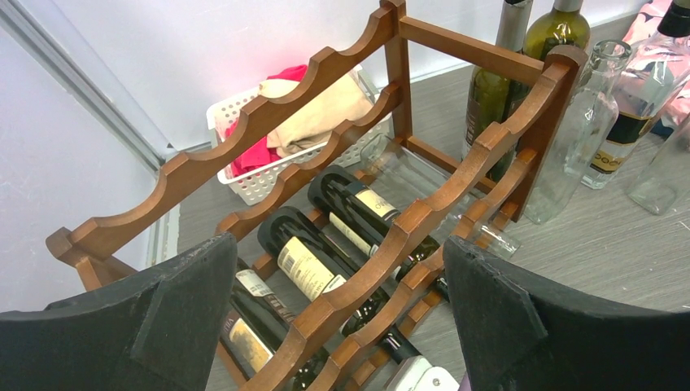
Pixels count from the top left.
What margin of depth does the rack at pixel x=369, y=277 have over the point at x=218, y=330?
Estimated 12.0 cm.
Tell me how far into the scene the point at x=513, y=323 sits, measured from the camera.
It's 8.7 cm away.
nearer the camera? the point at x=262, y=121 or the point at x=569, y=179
The point at x=262, y=121.
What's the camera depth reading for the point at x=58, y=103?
Close to 54.6 cm.
